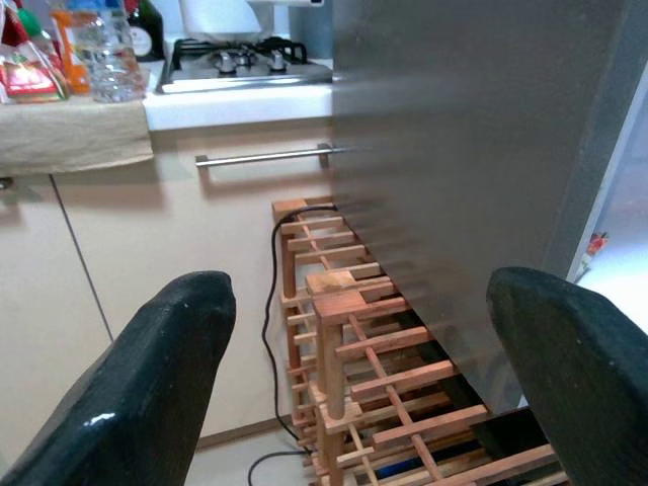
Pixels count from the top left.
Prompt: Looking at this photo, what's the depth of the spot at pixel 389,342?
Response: 39.4 cm

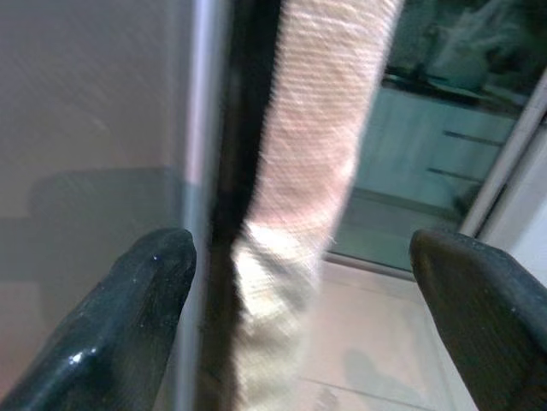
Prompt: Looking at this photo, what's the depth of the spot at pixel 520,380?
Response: 6.1 cm

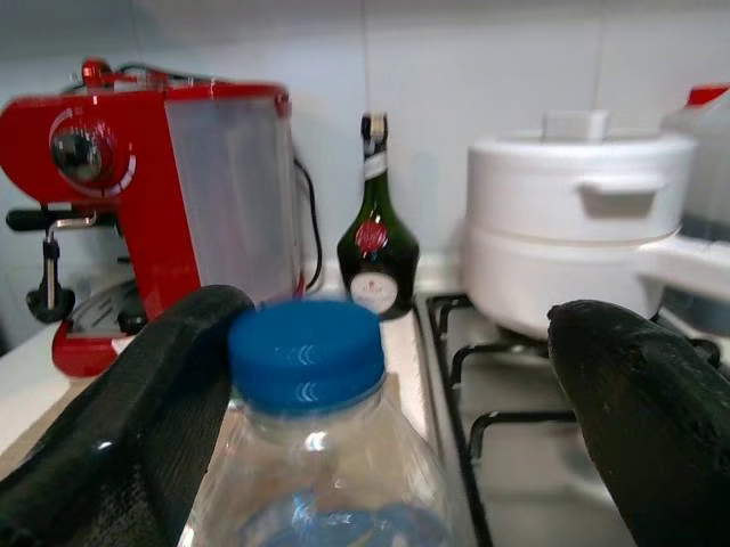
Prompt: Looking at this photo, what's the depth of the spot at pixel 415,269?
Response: 54.1 cm

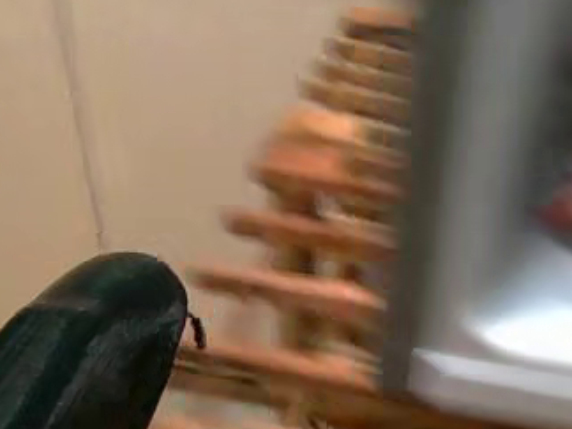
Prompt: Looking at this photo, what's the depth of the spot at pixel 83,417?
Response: 7.1 cm

